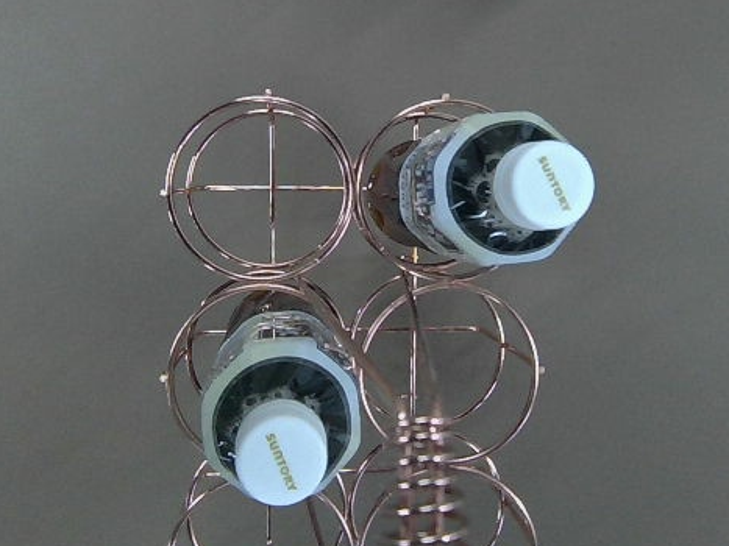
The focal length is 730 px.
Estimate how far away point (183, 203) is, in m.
0.52
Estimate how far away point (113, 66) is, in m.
0.52
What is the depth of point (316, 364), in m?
0.28
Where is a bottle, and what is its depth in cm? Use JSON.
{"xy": [289, 446], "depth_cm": 25.2}
